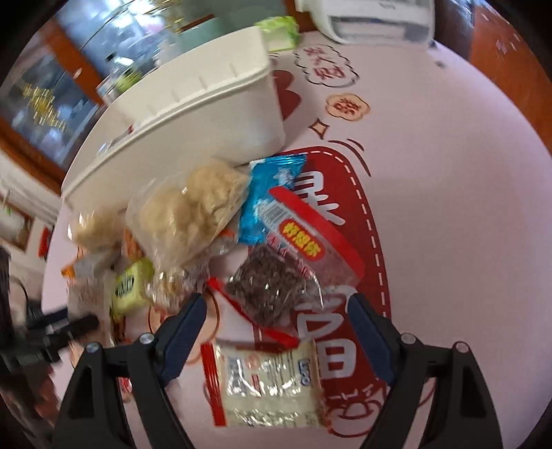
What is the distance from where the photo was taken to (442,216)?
5.12 inches

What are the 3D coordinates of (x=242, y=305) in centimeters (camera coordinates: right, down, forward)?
(-2.2, 4.2, 12.4)

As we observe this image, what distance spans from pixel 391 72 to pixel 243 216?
0.31 meters

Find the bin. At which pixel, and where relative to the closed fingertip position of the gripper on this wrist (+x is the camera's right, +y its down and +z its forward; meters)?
(206, 114), offset (-0.051, -0.125, -0.002)

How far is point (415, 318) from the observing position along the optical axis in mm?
112

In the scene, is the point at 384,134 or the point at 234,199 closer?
the point at 234,199

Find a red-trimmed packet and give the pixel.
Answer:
(306, 241)

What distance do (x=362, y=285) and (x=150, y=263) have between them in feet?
0.59

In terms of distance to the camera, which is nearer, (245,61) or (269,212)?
(269,212)

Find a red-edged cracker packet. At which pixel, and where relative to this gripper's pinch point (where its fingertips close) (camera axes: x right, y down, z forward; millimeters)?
(269, 383), offset (-6, 54, -22)

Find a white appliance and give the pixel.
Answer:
(373, 20)

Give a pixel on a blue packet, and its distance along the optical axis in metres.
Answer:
(262, 183), 0.151 metres

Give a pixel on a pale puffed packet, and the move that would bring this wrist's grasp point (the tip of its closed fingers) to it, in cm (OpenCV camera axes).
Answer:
[193,214], offset (-5.5, -5.1, -0.1)

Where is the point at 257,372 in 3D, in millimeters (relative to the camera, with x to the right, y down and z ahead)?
(-12, 84, 112)

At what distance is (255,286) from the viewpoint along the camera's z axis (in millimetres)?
127

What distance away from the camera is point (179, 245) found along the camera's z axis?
0.12 meters

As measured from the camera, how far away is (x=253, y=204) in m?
0.15

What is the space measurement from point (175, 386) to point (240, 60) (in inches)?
17.22

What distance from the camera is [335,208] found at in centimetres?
15.6

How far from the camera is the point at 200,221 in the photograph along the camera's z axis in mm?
131

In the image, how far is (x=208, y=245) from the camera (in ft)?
0.46

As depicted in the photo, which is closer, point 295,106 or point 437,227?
point 437,227

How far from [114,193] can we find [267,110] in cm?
19.5
